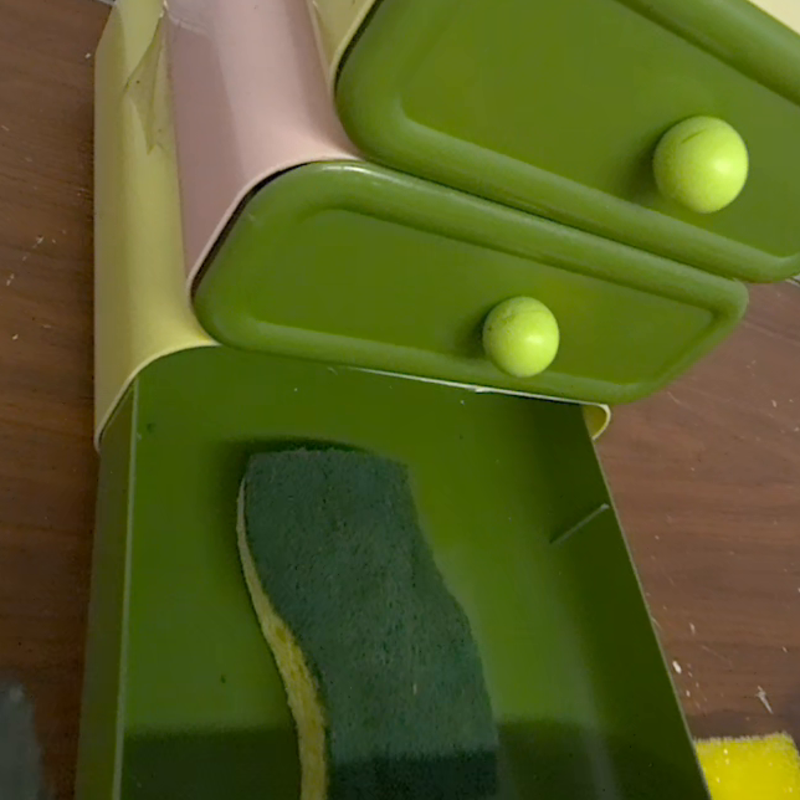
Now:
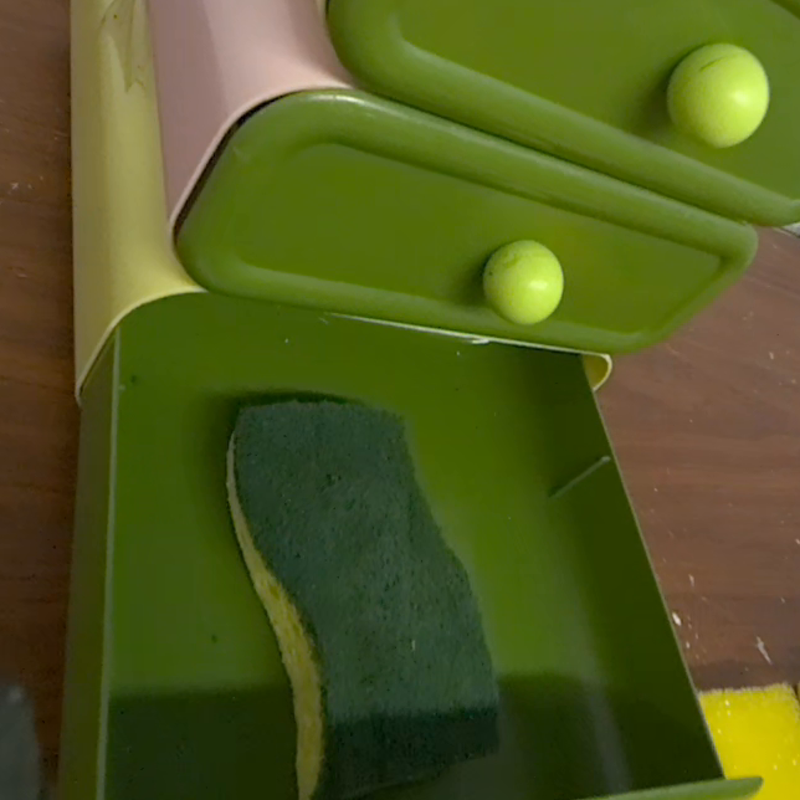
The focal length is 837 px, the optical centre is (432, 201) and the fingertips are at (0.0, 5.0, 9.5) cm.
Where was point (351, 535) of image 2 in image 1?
[356, 580]
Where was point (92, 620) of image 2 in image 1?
[108, 660]
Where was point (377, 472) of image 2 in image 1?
[381, 518]
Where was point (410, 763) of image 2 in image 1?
out of view
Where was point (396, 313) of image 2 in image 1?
[401, 365]
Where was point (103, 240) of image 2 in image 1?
[124, 293]
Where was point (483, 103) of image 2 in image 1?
[482, 173]
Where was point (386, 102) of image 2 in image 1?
[391, 172]
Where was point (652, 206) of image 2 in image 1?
[643, 265]
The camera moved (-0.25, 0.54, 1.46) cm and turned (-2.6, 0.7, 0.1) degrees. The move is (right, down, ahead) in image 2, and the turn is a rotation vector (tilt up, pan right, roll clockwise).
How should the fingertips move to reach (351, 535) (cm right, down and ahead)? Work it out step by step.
In image 1: (356, 580)
Lens distortion: small
With the camera's turn undone = (356, 580) rotated by (2.6, -0.7, -0.1) degrees = (348, 536)
Disparity in x = 348 - 351 = -3 px, too small to triangulate
Depth by eye ~ 27.0 cm
Right of the camera ~ -2.6 cm
Down from the camera ~ 10.0 cm
Offset = (right, down, depth) - fingertips = (-2.6, 10.0, 27.0) - (0.0, 5.0, 9.5) = (-2.6, 5.0, 17.5) cm
Between the fingers? no
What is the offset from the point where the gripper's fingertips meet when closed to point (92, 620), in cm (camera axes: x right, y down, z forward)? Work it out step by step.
In image 1: (108, 660)
Lens distortion: small, but non-square pixels can throw off triangulation
Depth by eye ~ 19.5 cm
Right of the camera ~ -7.9 cm
Down from the camera ~ 9.1 cm
Offset = (right, down, depth) - fingertips = (-7.9, 9.1, 19.5) - (0.0, 5.0, 9.5) = (-7.9, 4.1, 10.0) cm
Between the fingers? no
